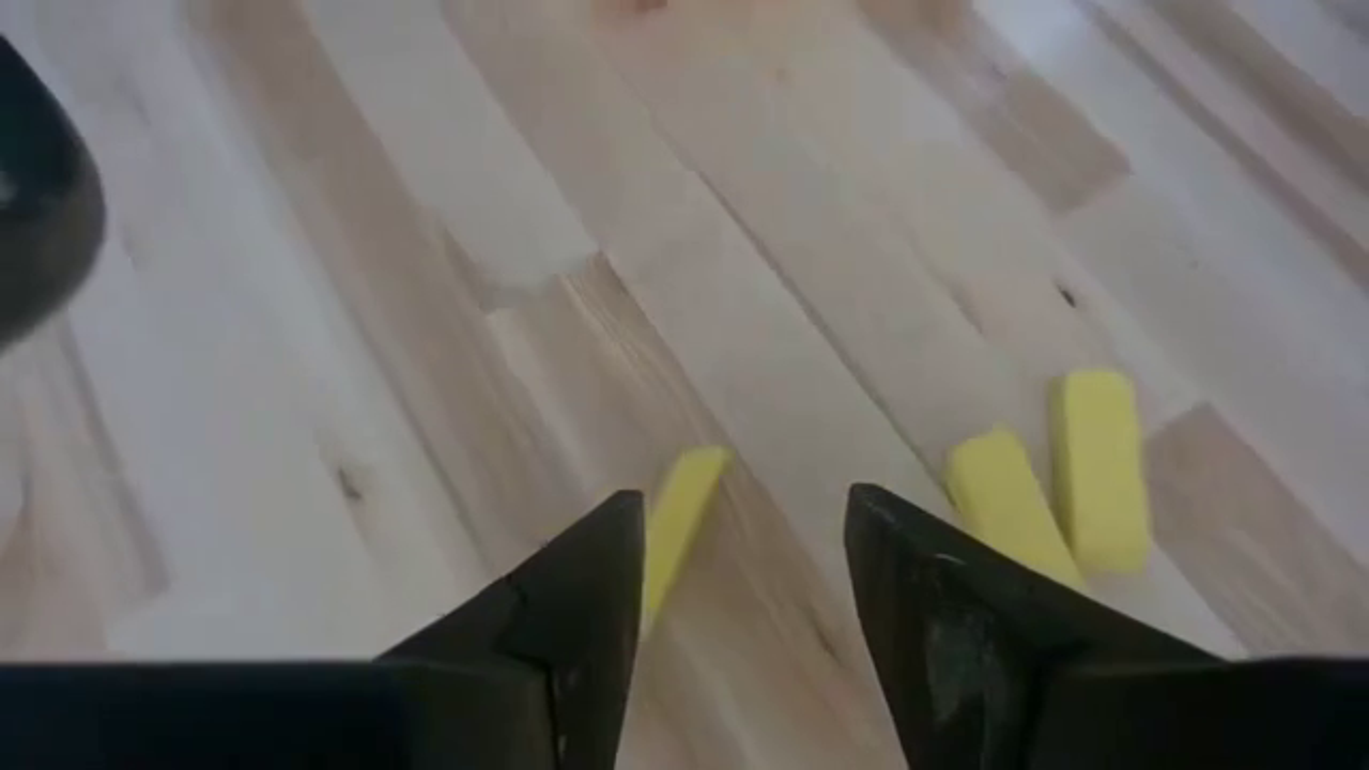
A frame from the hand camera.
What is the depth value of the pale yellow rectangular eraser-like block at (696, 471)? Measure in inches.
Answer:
It's roughly 7.8 in from the lens.
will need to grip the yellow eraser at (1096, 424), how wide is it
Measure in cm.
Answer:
Roughly 2.5 cm.
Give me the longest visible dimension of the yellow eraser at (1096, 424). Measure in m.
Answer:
0.060 m, roughly.
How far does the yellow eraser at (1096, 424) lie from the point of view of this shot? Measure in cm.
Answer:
20.5 cm, roughly.
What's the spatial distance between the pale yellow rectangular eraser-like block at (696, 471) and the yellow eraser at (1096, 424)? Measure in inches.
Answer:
Best guess: 4.7 in.
